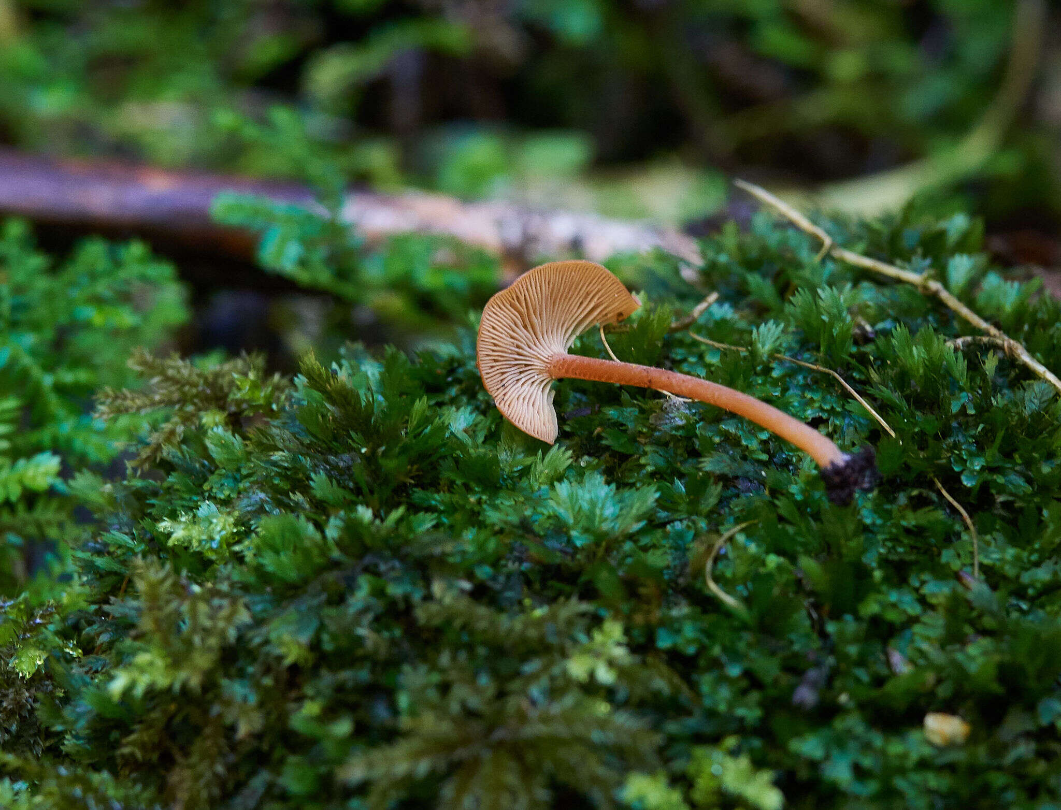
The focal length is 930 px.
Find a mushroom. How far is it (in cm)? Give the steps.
Pixel: (603, 299)
Edge pixels: (485, 312), (873, 471)
Apparent size = √((873 − 485)² + (471 − 312)²) = 419 px
Real size ≈ 5.1 cm
Depth = focal length × real size / apparent size = 930 × 5.1 / 419 = 11.3 cm
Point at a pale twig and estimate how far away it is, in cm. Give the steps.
Pixel: (814, 368)
Edge pixels: (691, 332), (894, 432)
Apparent size = √((894 − 691)² + (432 − 332)²) = 226 px
Real size ≈ 2.7 cm
Depth = focal length × real size / apparent size = 930 × 2.7 / 226 = 11.1 cm
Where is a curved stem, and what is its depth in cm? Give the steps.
Pixel: (701, 394)
Edge pixels: (555, 354), (846, 456)
Apparent size = √((846 − 555)² + (456 − 354)²) = 308 px
Real size ≈ 3.6 cm
Depth = focal length × real size / apparent size = 930 × 3.6 / 308 = 10.9 cm
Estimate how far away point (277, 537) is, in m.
0.10
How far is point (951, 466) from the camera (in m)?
0.10
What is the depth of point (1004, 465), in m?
0.10
